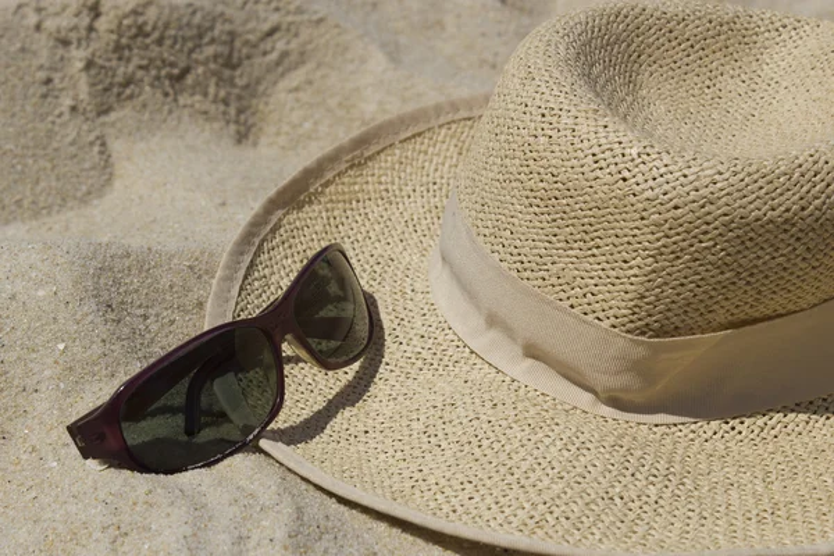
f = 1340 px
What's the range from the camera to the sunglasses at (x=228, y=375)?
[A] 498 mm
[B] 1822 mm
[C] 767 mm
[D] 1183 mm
[A] 498 mm
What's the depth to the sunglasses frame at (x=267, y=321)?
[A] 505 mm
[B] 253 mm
[A] 505 mm
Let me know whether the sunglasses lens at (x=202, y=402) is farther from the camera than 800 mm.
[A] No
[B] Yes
[A] No
